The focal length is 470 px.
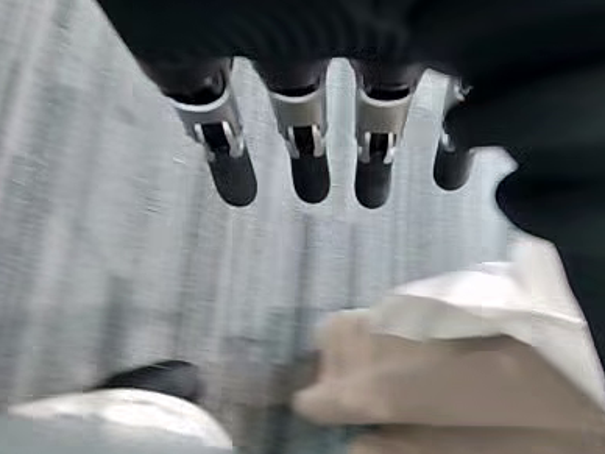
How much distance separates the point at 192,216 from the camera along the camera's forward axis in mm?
597

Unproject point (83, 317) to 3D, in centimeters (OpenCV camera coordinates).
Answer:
(-24.3, 10.2, 55.3)

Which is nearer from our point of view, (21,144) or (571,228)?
(571,228)

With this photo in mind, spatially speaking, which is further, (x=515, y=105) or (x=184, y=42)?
(x=184, y=42)

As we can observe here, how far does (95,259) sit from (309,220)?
25.7 centimetres

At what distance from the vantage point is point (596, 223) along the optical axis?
61mm

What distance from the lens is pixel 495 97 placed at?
65 millimetres

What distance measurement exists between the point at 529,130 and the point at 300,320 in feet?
1.82

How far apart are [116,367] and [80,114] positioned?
0.989ft

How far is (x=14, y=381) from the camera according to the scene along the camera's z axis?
52.5 centimetres

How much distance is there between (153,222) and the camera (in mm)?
587

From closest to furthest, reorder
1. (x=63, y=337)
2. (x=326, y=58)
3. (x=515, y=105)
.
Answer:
(x=515, y=105), (x=326, y=58), (x=63, y=337)

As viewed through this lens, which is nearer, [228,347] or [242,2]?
[242,2]

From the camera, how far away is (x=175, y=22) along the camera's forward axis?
3.23 inches

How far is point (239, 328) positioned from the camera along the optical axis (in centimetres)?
58.4

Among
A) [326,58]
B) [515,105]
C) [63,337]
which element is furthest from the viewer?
[63,337]

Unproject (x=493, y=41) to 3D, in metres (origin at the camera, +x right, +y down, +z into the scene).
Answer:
(0.025, -0.024, 0.059)

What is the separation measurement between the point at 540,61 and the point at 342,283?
56.9 centimetres

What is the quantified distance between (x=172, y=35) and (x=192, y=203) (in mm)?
527

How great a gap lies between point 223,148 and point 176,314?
1.494ft

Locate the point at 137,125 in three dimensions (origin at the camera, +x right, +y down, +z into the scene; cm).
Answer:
(-20.1, -12.5, 60.9)

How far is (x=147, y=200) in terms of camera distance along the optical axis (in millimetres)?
591

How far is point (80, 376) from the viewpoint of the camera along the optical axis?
21.21 inches
